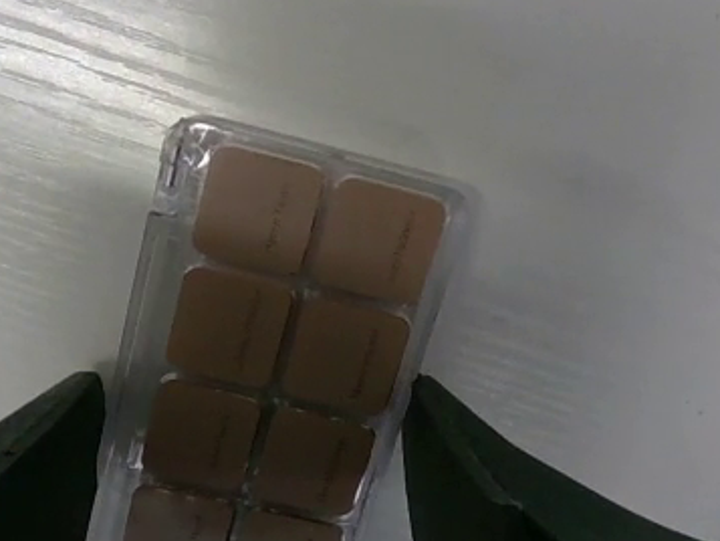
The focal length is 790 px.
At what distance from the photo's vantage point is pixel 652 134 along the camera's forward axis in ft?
0.47

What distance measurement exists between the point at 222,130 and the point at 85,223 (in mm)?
29

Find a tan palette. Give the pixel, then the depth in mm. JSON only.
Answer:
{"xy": [275, 459], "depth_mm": 136}

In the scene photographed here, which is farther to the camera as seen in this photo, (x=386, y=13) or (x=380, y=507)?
(x=380, y=507)

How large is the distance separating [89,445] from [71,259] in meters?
0.03

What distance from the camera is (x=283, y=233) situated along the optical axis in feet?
0.42

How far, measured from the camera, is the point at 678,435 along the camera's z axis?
158 millimetres

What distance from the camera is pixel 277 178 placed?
12.5cm

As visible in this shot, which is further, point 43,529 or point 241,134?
point 241,134

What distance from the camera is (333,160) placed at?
137 millimetres

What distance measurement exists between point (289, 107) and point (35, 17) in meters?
0.04

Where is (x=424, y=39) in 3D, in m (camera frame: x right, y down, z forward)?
(0.010, -0.039, 0.135)

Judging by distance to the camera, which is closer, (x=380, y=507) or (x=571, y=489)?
(x=571, y=489)

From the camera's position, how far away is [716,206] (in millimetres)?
148

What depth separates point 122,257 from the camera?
0.14 meters

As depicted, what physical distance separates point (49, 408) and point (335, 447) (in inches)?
1.91

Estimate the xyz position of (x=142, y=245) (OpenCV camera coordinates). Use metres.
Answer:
(-0.039, -0.004, 0.138)

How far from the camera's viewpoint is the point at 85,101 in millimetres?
131
